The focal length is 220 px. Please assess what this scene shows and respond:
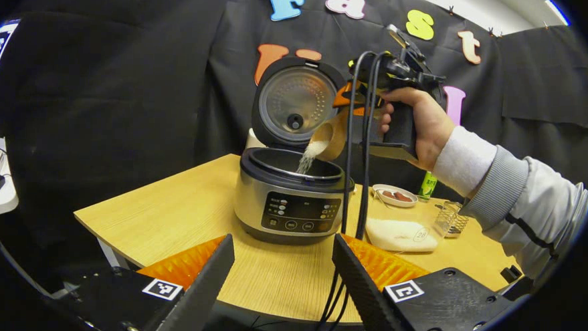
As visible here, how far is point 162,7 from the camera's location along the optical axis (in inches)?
19.65

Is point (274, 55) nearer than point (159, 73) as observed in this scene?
No

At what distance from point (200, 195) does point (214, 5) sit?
1.025 metres

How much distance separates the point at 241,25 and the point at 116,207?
41.97 inches

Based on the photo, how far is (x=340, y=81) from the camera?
0.504 m

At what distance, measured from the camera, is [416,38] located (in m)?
0.819

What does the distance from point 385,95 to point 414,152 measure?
0.339 feet

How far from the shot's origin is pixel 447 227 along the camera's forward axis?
454 mm

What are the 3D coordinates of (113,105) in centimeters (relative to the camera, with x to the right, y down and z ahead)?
(-65.2, -22.1, 53.0)

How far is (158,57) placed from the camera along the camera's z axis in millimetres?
620

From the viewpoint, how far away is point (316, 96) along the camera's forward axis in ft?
1.787

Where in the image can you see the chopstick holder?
(453, 219)

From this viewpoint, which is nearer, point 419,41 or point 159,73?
point 159,73

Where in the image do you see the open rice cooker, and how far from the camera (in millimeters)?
[289, 197], 331 millimeters

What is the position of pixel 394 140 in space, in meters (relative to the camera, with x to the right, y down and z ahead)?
(0.129, -0.035, 0.251)

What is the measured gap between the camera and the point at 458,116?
2.803 ft

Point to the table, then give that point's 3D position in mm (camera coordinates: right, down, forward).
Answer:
(180, 218), at (-218, 124, 363)

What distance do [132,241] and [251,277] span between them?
19.8 centimetres

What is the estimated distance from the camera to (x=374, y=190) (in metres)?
0.777

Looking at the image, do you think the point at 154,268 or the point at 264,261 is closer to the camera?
the point at 154,268

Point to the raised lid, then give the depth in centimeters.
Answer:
[294,102], 55.7 centimeters

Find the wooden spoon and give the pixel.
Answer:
(329, 138)
